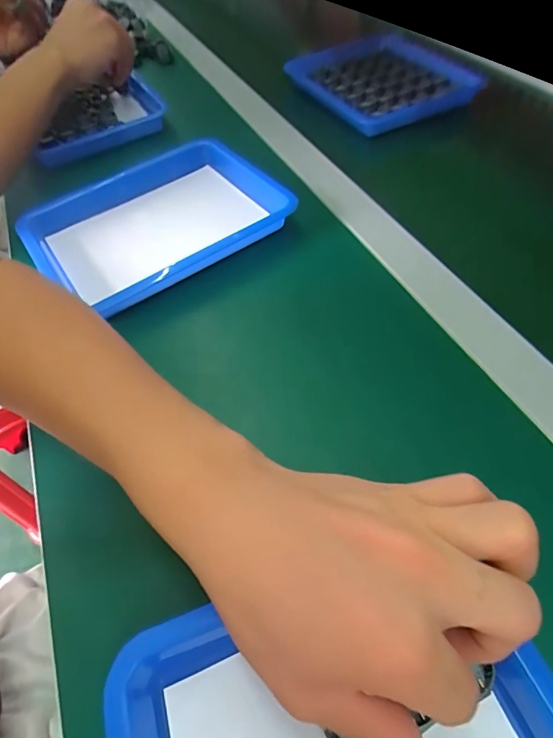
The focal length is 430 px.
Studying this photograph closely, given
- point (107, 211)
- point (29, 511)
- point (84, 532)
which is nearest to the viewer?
point (84, 532)

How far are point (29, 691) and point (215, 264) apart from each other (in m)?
0.32

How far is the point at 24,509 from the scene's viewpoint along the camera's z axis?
0.88 m

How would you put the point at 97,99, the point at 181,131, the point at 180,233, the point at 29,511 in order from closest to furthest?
the point at 180,233 < the point at 181,131 < the point at 97,99 < the point at 29,511

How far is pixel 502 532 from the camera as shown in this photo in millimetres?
149

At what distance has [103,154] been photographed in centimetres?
50.8

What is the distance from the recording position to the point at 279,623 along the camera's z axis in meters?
0.14

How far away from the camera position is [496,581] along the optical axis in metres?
0.15

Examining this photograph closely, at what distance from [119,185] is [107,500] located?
317 millimetres

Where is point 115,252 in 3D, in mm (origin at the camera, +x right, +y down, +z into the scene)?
(-173, -126, 467)

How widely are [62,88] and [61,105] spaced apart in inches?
0.76

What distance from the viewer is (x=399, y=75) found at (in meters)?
0.55

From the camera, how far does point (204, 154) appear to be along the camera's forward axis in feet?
1.46

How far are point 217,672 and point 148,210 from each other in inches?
16.19

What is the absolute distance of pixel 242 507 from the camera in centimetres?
16.0

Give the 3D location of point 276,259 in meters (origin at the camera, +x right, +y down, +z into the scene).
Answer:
(0.000, -0.096, 0.379)

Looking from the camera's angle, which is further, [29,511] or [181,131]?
[29,511]

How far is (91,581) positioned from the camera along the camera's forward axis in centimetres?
24.4

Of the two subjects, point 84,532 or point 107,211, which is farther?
point 107,211

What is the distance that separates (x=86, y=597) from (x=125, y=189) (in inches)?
14.31

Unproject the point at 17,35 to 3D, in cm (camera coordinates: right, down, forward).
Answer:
(-37.8, -48.6, 63.1)

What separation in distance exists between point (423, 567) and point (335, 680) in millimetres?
45
